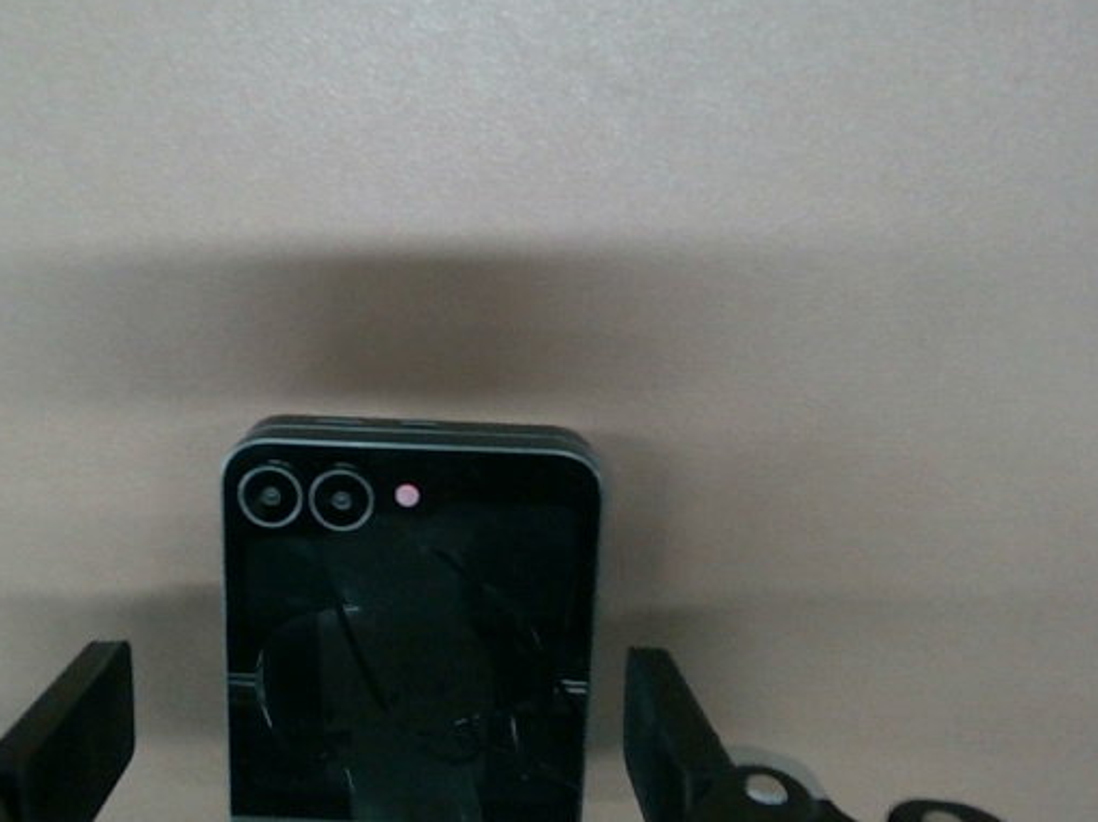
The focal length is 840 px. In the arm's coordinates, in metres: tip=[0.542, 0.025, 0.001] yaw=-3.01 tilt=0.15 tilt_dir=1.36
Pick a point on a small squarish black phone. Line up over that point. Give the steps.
Small squarish black phone: at (410, 559)
Going straight down, the gripper lands at: (381, 664)
Error right in the picture ≈ 0.006 m
Error up in the picture ≈ 0.024 m
Picture right, in the arm's axes = (cos(yaw), sin(yaw)) = (cos(-3.01), sin(-3.01)) = (-0.991, -0.131)
Picture up, in the arm's axes = (-sin(yaw), cos(yaw)) = (0.131, -0.991)
Move = error right × picture right + error up × picture up = 0.006 × (-0.991, -0.131) + 0.024 × (0.131, -0.991) = (-0.003, -0.025) m
New position = tip + move = (0.542, 0.025) + (-0.003, -0.025) = (0.539, 0.000) m
Distance to move = √((-0.003)² + (-0.025)²) = 0.025 m
Lined up before the move (within 0.02 m)? 0.025 ≥ 0.02, so no
